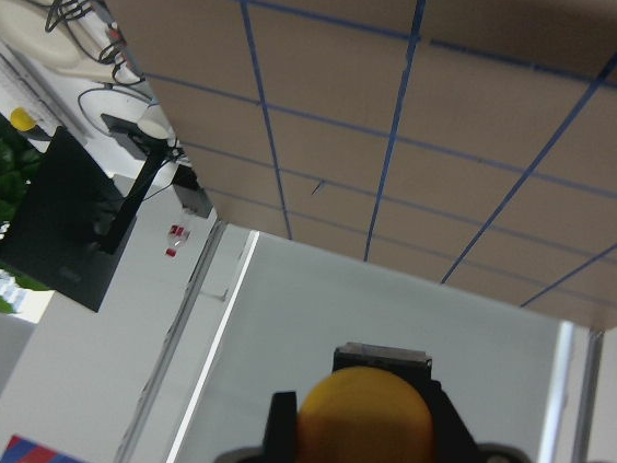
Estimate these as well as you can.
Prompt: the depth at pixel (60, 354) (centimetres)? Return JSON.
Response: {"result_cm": 260.7}

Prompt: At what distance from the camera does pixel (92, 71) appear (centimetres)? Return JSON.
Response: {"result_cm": 111.1}

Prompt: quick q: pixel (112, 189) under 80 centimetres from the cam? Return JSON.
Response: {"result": false}

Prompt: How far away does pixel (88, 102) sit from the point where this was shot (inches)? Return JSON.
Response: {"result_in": 51.8}

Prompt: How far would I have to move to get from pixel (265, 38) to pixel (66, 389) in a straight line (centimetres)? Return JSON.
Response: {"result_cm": 237.0}

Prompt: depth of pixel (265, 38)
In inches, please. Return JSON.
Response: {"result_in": 29.9}

